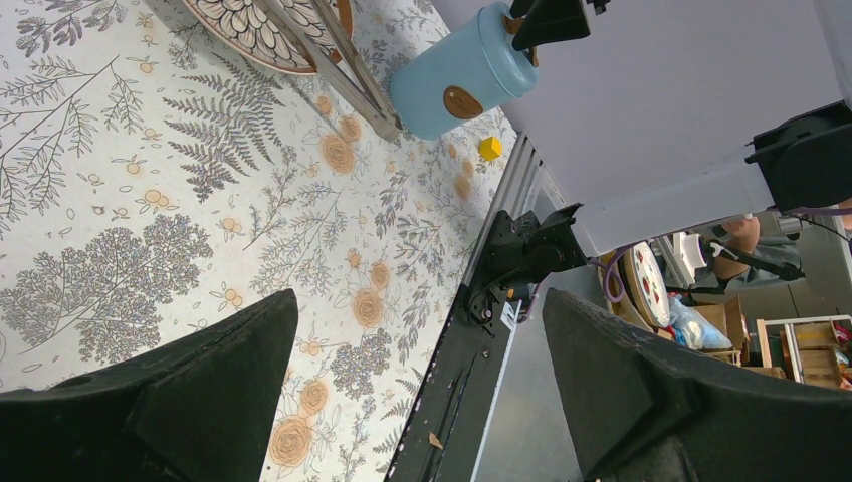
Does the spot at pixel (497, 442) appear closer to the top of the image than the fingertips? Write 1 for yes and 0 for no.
0.
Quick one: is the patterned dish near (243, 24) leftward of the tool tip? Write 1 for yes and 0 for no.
1
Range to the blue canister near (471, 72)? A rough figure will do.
487 millimetres.
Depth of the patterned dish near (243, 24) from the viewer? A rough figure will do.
411 millimetres.
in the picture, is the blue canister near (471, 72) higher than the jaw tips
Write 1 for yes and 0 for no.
1.
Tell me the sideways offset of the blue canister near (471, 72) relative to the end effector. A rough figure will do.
Right by 51 millimetres.
